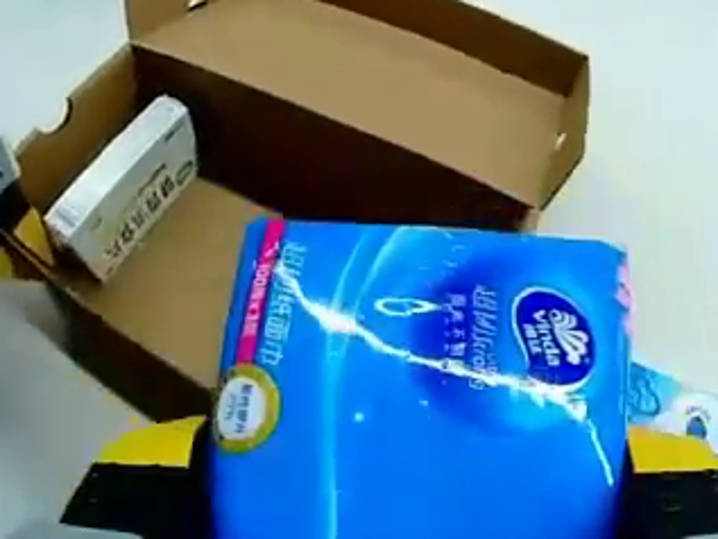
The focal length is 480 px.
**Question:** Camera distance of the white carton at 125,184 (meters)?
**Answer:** 0.266

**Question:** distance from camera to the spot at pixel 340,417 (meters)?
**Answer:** 0.083

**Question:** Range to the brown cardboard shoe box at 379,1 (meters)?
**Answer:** 0.335

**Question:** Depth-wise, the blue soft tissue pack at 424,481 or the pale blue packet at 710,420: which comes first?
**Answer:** blue soft tissue pack

